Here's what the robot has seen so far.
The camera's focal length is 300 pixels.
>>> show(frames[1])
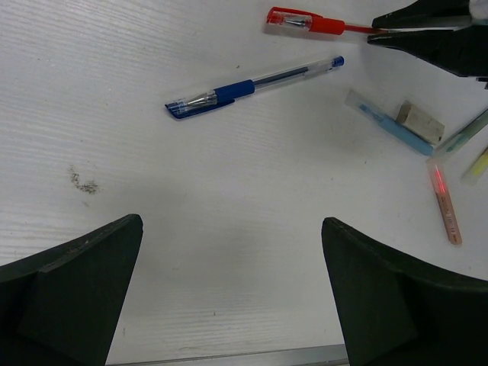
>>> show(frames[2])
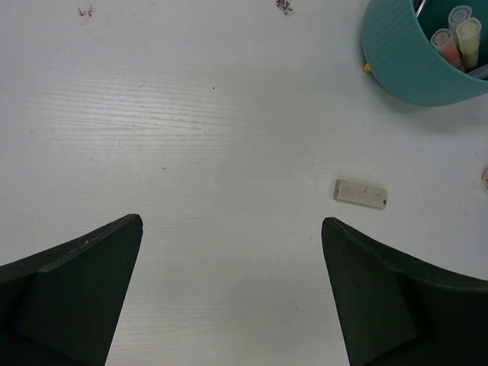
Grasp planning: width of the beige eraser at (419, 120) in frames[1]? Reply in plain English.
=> Around 2.3 centimeters, I'd say.
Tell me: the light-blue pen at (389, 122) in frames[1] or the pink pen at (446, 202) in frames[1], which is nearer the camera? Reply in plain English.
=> the light-blue pen
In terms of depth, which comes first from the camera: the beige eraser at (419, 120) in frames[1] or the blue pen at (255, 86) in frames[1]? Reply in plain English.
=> Looks like the blue pen.
